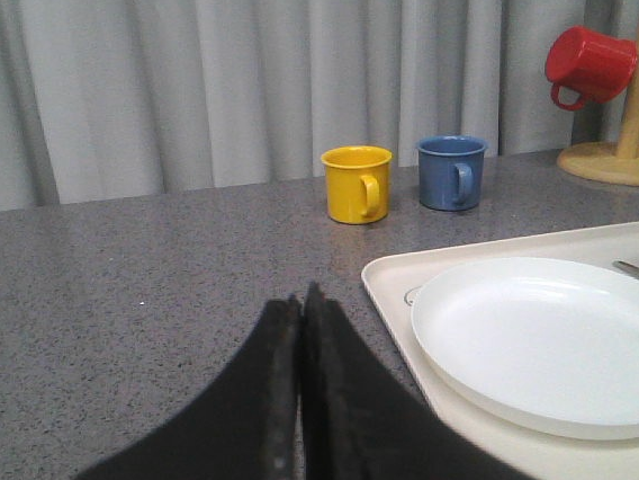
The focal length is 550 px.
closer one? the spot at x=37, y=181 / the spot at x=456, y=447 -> The spot at x=456, y=447.
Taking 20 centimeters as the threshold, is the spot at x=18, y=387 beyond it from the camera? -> Yes.
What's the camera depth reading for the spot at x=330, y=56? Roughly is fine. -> 71 centimeters.
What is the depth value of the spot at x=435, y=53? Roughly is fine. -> 73 centimeters.
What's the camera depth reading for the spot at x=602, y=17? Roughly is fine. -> 78 centimeters.
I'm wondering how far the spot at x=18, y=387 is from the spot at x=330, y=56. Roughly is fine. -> 52 centimeters.
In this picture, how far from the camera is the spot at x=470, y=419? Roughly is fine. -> 33 centimeters.
